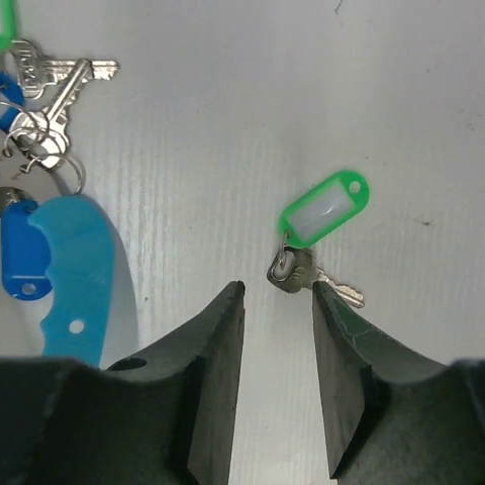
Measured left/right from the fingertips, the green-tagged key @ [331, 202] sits 25mm to the right.
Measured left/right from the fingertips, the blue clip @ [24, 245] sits 117mm to the left.
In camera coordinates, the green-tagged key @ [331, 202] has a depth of 191mm.
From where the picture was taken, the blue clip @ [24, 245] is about 179mm away.
